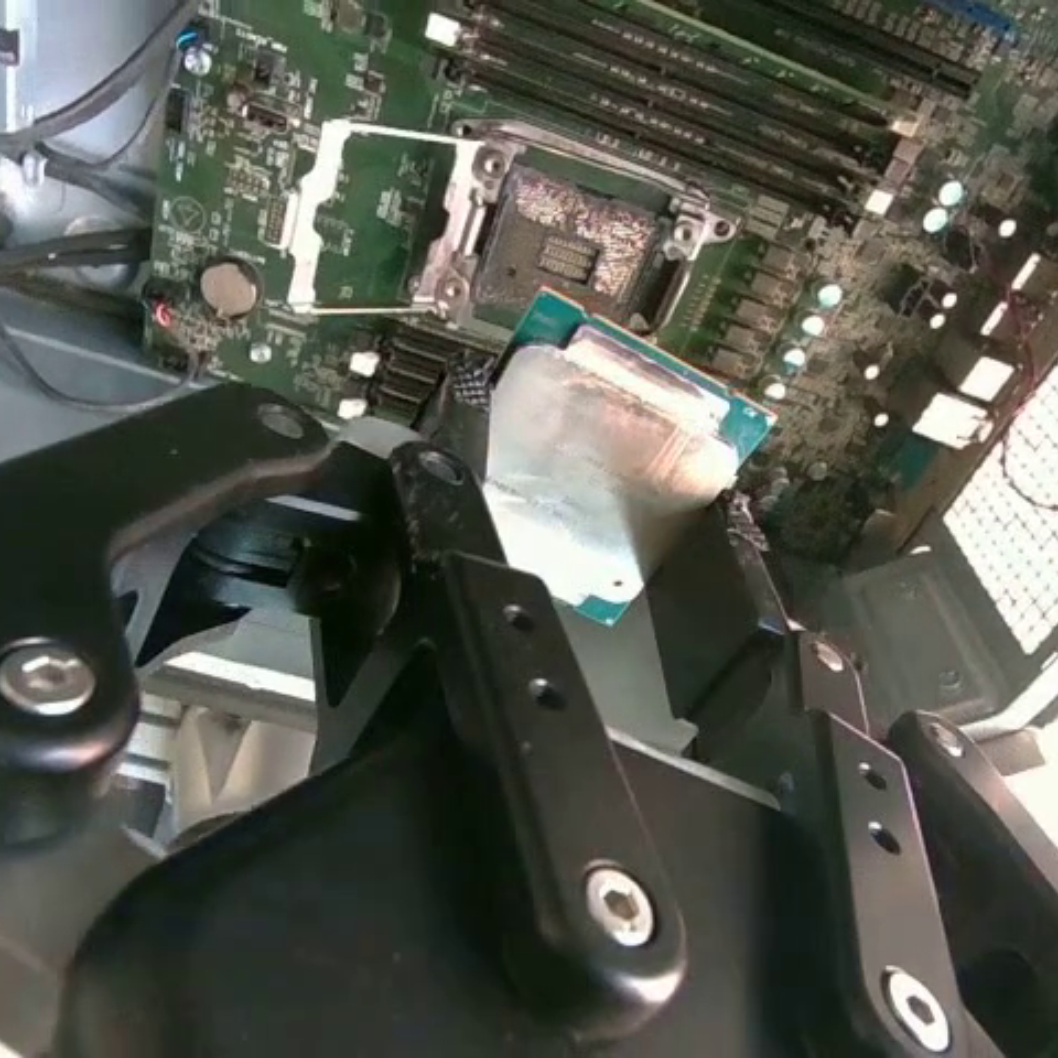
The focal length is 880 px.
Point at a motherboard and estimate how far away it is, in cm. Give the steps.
Pixel: (801, 192)
Endpoints: (150, 281), (1008, 281)
Size in the image = 1008 - 150 = 858 px
True size ~ 30.7 cm
Depth = focal length * true size / size in the image = 880 * 30.7 / 858 = 31.5 cm
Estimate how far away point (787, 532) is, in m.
0.38
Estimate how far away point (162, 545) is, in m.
0.08
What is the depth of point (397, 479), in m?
0.11
